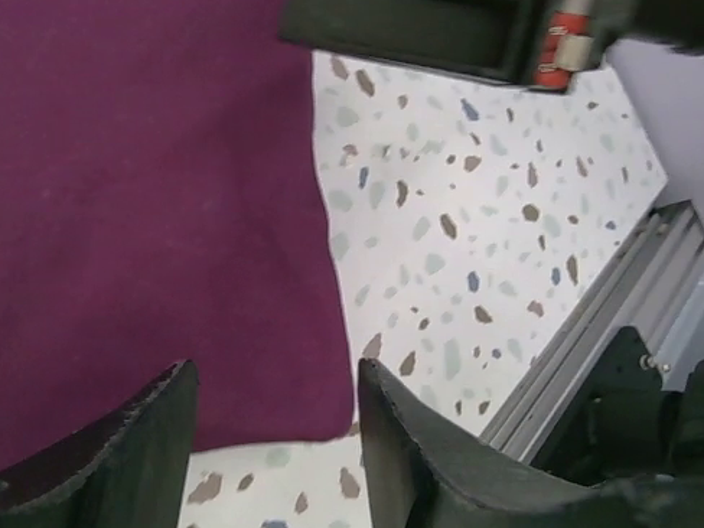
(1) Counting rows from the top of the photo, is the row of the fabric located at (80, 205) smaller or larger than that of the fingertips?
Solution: smaller
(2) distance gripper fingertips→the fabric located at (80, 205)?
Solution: approx 13 cm
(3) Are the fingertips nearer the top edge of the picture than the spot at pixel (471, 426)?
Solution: yes
